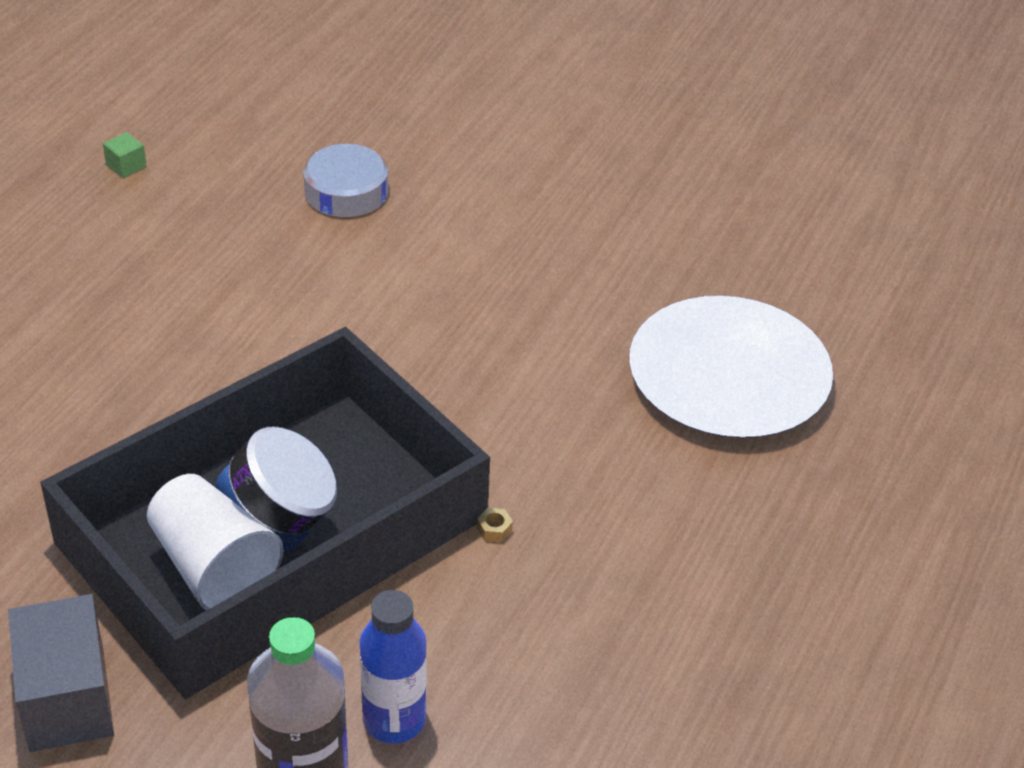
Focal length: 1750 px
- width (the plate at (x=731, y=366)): 0.18 m.
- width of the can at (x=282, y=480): 0.08 m.
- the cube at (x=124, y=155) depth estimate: 1.77 m.
